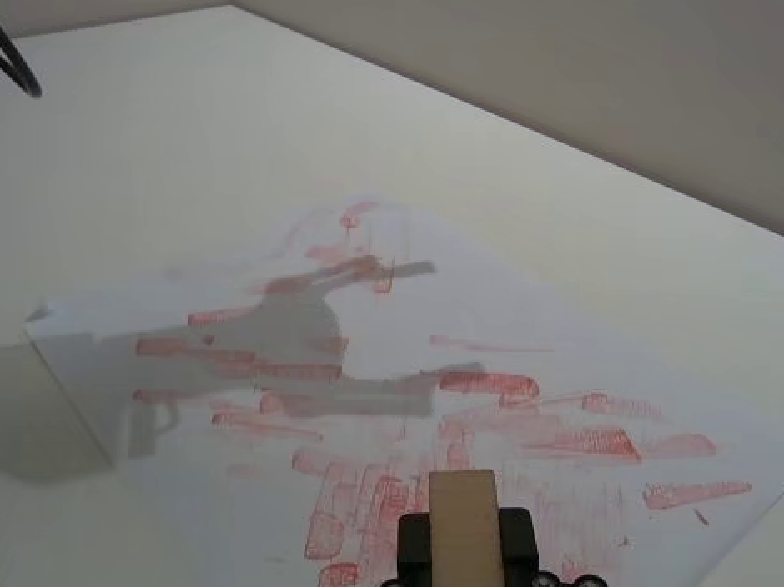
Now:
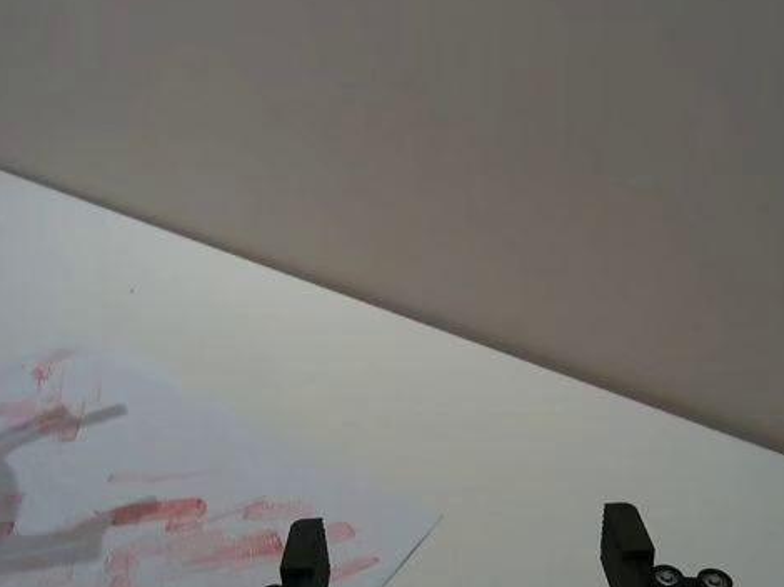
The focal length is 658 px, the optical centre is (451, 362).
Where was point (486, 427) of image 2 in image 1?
out of view
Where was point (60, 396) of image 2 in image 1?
[370, 246]
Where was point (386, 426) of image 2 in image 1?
[732, 332]
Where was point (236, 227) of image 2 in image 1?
[532, 94]
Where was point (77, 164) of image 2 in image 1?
[363, 17]
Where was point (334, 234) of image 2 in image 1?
[658, 108]
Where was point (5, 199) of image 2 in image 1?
[290, 51]
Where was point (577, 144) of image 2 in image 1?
out of view
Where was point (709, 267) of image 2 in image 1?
out of view
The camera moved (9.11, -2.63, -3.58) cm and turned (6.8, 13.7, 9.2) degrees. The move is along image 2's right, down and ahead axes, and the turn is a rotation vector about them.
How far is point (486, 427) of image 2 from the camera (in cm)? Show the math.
In image 1: out of view, so can't triangulate
Depth by eye ~ 36.8 cm
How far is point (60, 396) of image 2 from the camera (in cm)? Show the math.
In image 1: (370, 246)
Lens distortion: small
With the camera's turn undone = (370, 246) rotated by (-6.8, -13.7, -9.2) degrees = (192, 349)
Parallax in x = 192 - 60 = 132 px
Pixels from centre = 192 - 451 = -259 px
Depth = (focal length * move right - pixels from centre * move ahead) / parallax = (658 * 9.11 - (-259) * (-3.58)) / 132 = (5994.38 - 927.22) / 132 = 5067.16 / 132 = 38.4 cm
